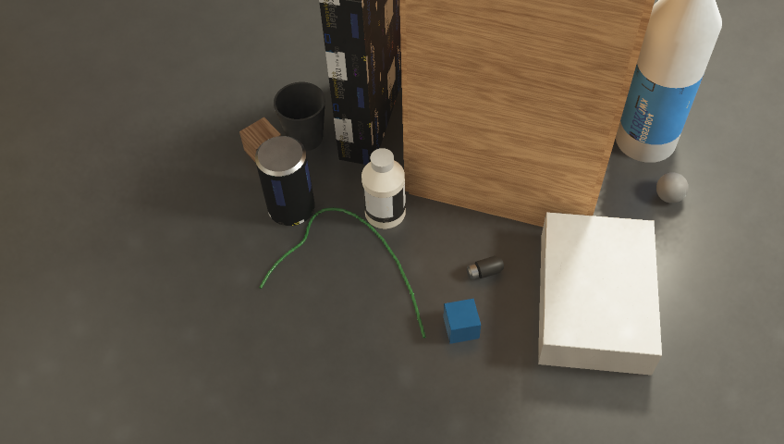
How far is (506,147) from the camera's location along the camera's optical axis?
1085 millimetres

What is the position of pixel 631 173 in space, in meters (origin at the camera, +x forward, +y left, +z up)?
(1.243, -0.341, 0.069)

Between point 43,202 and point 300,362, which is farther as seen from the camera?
point 43,202

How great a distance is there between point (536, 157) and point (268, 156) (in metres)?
0.34

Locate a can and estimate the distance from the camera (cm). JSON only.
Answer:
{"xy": [286, 180], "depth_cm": 111.9}

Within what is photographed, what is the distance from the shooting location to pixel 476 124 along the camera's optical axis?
106.7 cm

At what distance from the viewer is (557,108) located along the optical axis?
1.00 m

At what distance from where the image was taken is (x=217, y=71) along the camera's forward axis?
137.7 cm

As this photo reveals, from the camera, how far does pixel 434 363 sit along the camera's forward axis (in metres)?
1.09

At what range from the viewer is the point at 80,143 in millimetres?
1302

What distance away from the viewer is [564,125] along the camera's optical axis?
3.345 ft

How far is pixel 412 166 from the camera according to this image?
3.863ft

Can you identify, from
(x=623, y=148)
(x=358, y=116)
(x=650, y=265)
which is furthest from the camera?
(x=623, y=148)

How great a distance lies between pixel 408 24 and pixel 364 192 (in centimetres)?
26.7

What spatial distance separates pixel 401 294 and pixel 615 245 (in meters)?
0.28

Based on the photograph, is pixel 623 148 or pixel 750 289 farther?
pixel 623 148

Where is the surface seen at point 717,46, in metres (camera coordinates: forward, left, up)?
(1.378, -0.514, 0.276)

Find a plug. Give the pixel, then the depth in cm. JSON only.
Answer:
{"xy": [485, 267], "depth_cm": 113.6}

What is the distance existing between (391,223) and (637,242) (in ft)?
1.06
